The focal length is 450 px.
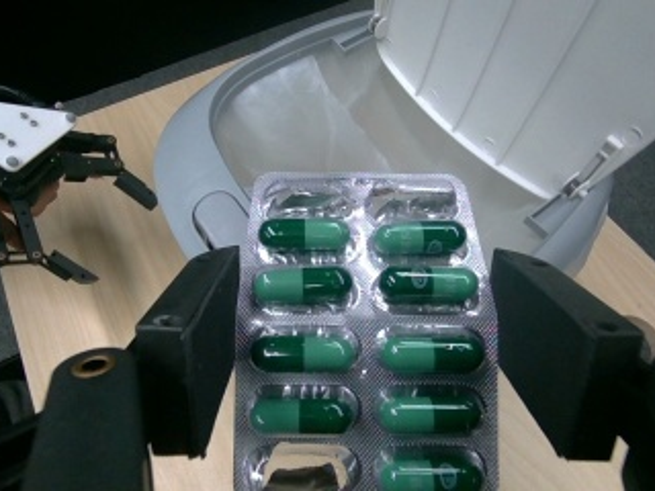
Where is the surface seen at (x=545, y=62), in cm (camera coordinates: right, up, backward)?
(9.4, 7.9, -19.3)

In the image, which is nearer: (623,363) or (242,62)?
(623,363)

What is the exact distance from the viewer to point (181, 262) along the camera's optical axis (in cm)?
45.8

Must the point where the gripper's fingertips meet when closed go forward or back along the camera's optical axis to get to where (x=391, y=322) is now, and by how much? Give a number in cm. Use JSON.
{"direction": "back", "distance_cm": 2.8}

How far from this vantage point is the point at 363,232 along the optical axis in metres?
0.093

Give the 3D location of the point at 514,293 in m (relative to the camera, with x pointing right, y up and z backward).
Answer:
(0.035, -0.009, -0.084)

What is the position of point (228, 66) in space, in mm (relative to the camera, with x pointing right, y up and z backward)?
(-136, 246, -608)

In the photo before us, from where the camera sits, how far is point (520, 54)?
20.1cm

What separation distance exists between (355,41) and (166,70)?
4.408 feet

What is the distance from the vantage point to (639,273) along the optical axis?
17.99 inches

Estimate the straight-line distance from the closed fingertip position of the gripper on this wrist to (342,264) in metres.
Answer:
0.023

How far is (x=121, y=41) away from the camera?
4.087 ft

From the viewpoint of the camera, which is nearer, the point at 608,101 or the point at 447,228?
the point at 447,228

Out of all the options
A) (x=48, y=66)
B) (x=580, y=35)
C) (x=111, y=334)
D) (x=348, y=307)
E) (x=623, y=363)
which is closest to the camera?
(x=623, y=363)

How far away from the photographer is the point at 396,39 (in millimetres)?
259

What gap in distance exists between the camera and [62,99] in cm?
127.1

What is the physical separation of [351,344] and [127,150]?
1.721 ft

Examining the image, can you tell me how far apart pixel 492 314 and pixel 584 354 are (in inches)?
0.89

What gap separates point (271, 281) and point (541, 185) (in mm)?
187

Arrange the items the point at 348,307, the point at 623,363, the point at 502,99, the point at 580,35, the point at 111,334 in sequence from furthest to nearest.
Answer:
the point at 111,334 → the point at 502,99 → the point at 580,35 → the point at 348,307 → the point at 623,363

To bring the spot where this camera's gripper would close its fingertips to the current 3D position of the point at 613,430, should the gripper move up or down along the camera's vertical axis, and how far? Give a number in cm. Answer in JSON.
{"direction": "down", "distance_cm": 2.2}

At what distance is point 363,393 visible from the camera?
8.1cm

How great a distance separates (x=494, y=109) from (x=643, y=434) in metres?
0.195

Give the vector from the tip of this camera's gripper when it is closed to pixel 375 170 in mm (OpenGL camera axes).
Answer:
(26, 58, -193)

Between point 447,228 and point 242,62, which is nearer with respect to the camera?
point 447,228

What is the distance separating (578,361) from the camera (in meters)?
0.067

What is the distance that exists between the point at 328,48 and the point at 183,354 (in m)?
0.237
